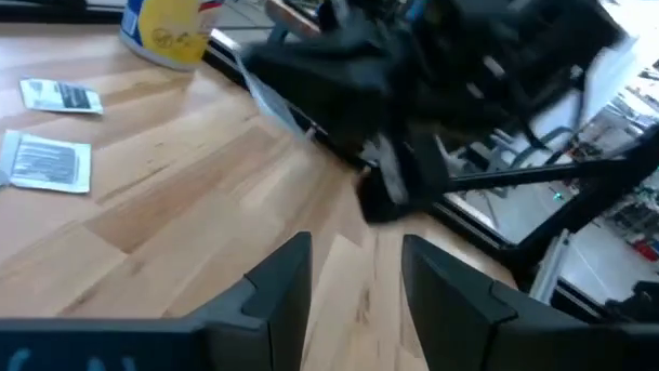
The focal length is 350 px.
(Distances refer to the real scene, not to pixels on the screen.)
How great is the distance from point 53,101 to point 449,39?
32.9 cm

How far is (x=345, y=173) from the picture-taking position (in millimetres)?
533

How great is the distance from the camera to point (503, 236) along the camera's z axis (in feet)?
2.002

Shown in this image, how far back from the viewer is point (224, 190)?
347mm

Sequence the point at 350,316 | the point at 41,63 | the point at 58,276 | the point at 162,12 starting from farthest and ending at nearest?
the point at 162,12, the point at 41,63, the point at 350,316, the point at 58,276

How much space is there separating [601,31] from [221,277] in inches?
11.70

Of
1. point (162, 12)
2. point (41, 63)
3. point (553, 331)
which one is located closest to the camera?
point (553, 331)

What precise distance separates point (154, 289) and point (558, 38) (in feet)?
0.985

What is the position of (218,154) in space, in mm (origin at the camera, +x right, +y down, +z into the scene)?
(-123, -35, 388)

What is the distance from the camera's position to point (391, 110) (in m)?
0.215

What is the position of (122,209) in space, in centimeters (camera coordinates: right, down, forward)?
(-15.7, 1.8, 26.4)

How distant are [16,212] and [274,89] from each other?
0.181 m

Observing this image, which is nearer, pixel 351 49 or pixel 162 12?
pixel 351 49

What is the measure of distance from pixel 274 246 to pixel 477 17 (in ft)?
0.788

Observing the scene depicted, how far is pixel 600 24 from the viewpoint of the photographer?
20.3 cm

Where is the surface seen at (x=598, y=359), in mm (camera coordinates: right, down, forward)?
(31, 20, 39)

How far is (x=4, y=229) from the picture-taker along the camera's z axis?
20.7cm

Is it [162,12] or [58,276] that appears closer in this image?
[58,276]

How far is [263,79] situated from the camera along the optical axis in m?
0.198

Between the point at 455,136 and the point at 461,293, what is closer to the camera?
the point at 461,293

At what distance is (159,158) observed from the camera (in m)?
0.331

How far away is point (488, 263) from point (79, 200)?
1.856 feet

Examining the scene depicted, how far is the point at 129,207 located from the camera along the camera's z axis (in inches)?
10.61
